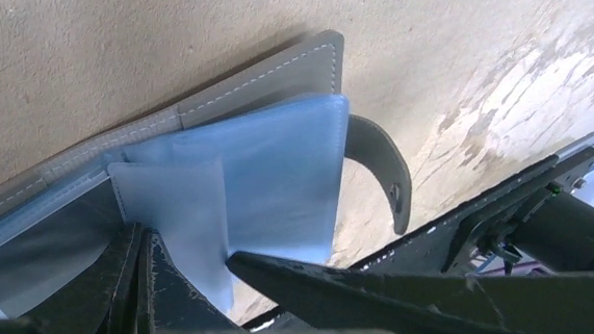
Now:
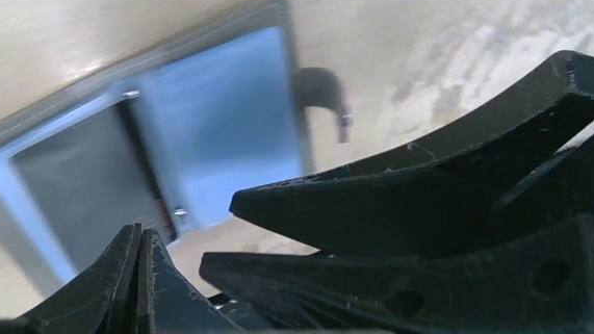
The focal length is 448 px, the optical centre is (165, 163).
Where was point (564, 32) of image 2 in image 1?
[589, 53]
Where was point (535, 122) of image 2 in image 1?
moved
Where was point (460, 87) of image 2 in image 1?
[495, 111]
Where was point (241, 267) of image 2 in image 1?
moved
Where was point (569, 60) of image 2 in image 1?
moved
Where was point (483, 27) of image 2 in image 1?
[533, 52]
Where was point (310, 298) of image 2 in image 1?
moved
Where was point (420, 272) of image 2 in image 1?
moved
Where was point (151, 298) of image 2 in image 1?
on the gripper
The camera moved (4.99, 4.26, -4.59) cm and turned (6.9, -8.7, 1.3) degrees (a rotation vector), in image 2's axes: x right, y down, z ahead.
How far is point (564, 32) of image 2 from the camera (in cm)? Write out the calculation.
In image 1: (589, 53)
Lens distortion: too large to triangulate
Depth by eye: about 30.1 cm
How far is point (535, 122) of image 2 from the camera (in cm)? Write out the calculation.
In image 1: it moved, so can't triangulate
Depth by eye: about 11.5 cm
